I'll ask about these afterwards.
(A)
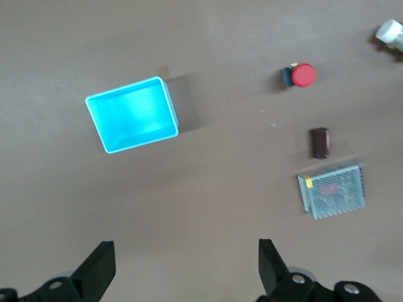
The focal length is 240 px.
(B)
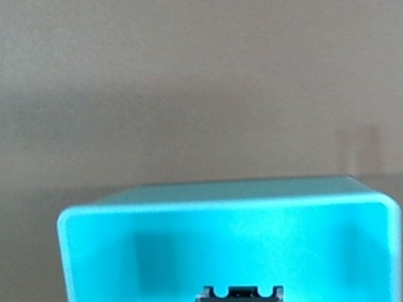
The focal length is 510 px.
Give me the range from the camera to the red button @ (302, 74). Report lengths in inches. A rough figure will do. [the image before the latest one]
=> The camera depth at the red button @ (302, 74) is 16in.
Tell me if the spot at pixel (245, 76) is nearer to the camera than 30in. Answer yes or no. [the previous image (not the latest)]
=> yes
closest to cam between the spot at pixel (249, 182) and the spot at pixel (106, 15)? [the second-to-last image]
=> In the comparison between the spot at pixel (249, 182) and the spot at pixel (106, 15), the closer to the camera is the spot at pixel (106, 15).
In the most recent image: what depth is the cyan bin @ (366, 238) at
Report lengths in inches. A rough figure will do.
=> The cyan bin @ (366, 238) is at a depth of 10in.
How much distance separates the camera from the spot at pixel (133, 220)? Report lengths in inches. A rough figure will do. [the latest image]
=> Along the camera's viewing axis, the spot at pixel (133, 220) is 12in out.
